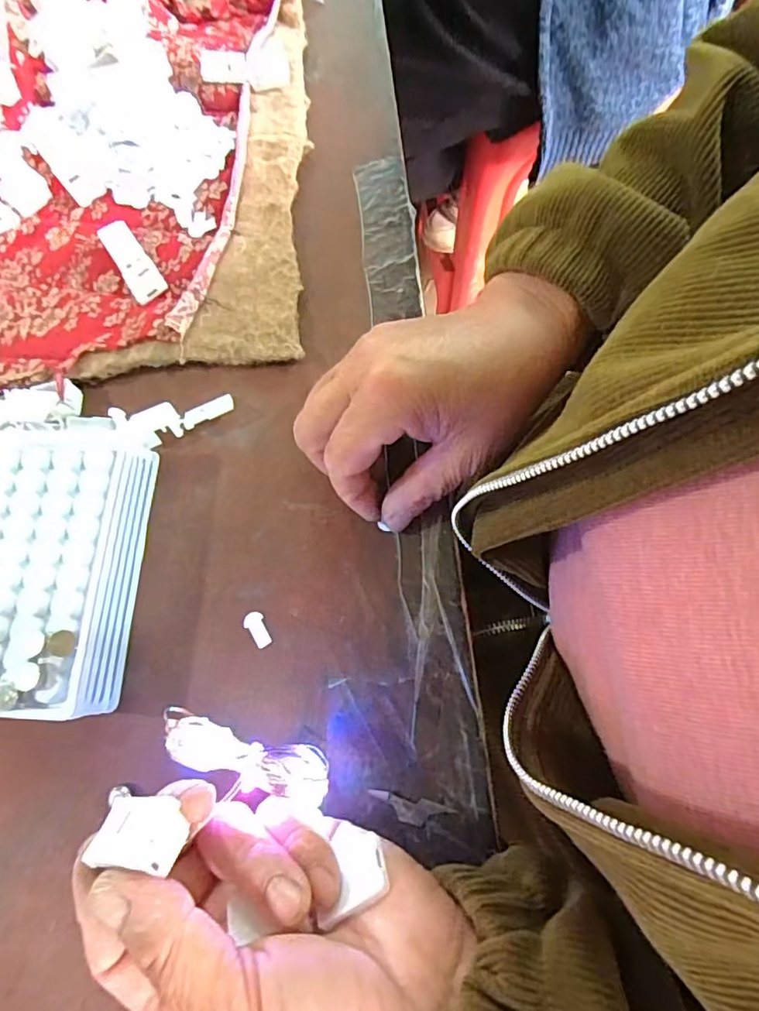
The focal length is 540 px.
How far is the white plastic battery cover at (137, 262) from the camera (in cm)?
32.0
